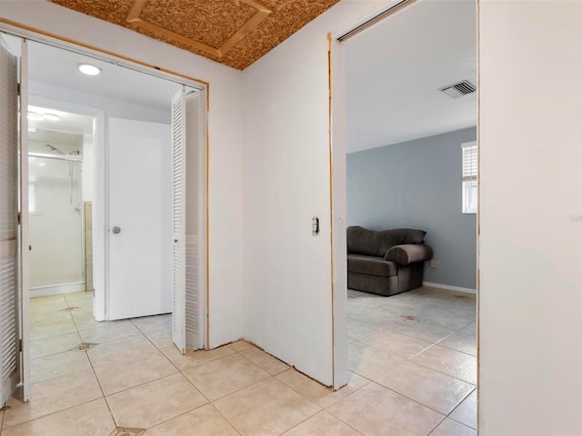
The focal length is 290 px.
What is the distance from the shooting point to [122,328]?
109 inches

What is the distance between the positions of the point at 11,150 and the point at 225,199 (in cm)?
139

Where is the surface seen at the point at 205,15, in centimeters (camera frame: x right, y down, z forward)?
(-54, -128, 183)

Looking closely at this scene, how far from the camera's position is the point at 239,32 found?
2011mm

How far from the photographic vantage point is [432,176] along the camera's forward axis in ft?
15.6

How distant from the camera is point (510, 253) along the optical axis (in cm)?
114

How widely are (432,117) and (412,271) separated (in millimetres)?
2204

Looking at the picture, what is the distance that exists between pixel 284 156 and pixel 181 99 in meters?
0.97

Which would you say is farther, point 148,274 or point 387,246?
point 387,246

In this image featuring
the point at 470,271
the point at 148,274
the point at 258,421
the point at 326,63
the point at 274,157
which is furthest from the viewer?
the point at 470,271

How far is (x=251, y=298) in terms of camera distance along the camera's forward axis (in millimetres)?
2458

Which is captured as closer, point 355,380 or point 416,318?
point 355,380

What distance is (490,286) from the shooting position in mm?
1189

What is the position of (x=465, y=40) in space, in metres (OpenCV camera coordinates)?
(1.29, -1.32, 2.24)

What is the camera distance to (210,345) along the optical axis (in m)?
2.34

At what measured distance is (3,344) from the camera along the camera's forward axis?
5.16 ft

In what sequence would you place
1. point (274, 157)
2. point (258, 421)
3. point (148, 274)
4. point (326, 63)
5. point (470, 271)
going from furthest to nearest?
point (470, 271)
point (148, 274)
point (274, 157)
point (326, 63)
point (258, 421)

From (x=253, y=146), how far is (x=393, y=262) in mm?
2735

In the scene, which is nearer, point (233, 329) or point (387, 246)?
point (233, 329)

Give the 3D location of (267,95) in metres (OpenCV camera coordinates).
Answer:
(-0.18, -0.96, 2.28)

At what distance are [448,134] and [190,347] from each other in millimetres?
4563

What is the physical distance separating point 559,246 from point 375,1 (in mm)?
1430

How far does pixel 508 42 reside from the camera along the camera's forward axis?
3.74ft
